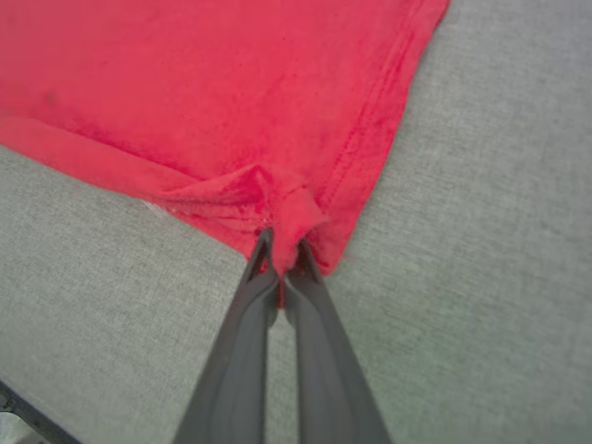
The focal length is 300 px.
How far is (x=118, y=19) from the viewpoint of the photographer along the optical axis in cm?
16.0

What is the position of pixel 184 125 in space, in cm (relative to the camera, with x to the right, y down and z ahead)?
(-5.5, -4.7, 14.4)

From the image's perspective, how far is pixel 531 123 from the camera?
135mm

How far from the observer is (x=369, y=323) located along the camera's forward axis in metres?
0.119

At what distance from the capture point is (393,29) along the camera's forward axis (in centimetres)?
14.5

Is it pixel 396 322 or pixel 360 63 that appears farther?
pixel 360 63

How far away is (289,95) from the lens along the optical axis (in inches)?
5.63

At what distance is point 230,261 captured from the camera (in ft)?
0.419

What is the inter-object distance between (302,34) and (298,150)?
6.3 cm

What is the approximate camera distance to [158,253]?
13.2cm

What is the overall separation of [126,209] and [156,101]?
57mm

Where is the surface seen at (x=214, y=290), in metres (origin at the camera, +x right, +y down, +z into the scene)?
(-0.034, 0.029, 0.126)

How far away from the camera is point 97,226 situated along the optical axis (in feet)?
0.451

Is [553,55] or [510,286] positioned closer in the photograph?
[510,286]

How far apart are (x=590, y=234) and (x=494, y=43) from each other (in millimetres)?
97

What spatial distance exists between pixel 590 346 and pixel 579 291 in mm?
20

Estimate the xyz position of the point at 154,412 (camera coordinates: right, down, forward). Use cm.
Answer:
(-5.8, 7.9, 12.0)

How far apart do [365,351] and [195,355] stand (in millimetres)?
68

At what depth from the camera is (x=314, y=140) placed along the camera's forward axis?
0.448ft

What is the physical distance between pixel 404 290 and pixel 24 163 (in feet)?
0.651
